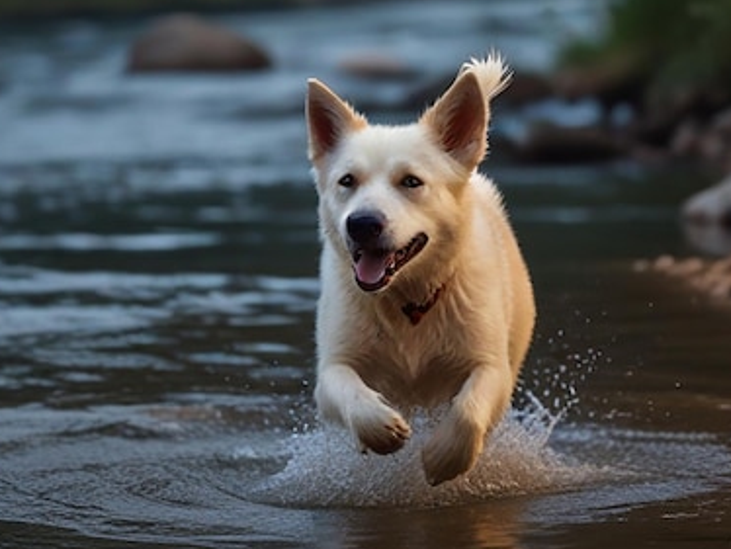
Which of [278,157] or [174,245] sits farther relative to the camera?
[278,157]

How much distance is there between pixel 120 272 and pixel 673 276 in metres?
3.50

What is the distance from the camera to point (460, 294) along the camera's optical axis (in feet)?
26.9

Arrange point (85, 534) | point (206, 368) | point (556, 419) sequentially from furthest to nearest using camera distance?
point (206, 368) > point (556, 419) > point (85, 534)

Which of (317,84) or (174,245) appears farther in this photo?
(174,245)

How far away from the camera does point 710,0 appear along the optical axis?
944 inches

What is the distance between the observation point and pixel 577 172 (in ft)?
67.6

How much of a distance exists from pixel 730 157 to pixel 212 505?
42.9 feet

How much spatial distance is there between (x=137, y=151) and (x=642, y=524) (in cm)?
1755

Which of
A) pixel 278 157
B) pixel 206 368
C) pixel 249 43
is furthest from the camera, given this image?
pixel 249 43

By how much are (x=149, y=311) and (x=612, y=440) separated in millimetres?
4435

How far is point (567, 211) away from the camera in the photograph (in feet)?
57.1

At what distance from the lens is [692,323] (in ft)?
38.9

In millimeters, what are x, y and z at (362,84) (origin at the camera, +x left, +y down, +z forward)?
(44, -2770, 34292)

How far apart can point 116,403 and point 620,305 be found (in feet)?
11.3

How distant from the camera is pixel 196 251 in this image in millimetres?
15763

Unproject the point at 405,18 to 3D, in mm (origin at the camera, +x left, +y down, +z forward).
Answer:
(-944, -6042, 55316)

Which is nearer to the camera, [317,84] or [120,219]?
[317,84]

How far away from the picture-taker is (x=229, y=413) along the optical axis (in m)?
9.94

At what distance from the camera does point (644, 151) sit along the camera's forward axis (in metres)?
22.2

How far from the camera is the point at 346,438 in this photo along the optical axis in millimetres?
8344

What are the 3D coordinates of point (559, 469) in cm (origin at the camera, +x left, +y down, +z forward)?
(-70, 71, 849)

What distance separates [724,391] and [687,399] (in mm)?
230
